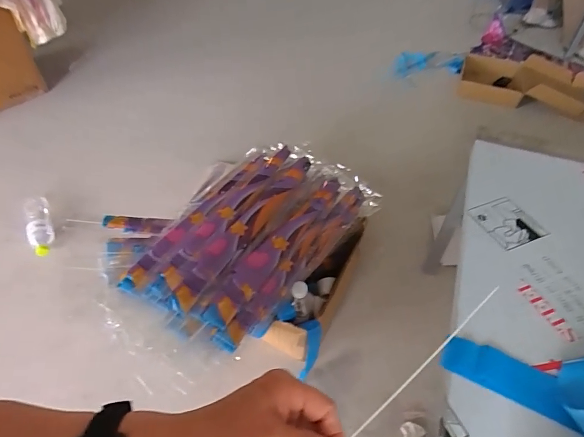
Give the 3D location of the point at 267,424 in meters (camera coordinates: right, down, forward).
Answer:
(-0.017, 0.138, 0.253)

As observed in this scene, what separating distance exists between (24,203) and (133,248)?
0.66 m

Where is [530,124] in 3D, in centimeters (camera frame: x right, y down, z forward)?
(102.9, -40.5, 162.5)

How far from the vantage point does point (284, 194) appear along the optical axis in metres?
0.87

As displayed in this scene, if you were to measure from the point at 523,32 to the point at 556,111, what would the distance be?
0.98 metres

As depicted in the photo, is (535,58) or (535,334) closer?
(535,334)

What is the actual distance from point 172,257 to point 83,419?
0.46 meters

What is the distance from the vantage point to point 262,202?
828 mm

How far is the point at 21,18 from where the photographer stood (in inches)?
55.81

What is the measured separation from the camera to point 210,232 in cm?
76.7

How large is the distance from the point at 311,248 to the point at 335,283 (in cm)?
13.8

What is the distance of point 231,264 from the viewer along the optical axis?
727mm

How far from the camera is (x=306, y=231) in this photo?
2.730 feet

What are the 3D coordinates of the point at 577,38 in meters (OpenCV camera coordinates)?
(1.446, -0.914, 1.914)

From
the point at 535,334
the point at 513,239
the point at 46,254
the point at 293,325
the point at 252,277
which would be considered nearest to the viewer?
the point at 535,334

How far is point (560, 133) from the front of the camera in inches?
61.74

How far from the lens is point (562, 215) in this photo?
2.032ft

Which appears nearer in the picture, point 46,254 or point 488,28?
point 46,254

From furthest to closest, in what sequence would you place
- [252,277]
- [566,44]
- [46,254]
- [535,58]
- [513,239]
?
[566,44] → [535,58] → [46,254] → [252,277] → [513,239]

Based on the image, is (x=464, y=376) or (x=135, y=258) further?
(x=135, y=258)

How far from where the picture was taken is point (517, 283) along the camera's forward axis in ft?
1.73

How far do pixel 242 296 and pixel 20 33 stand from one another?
148.4 centimetres

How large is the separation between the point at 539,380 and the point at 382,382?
44.4 centimetres
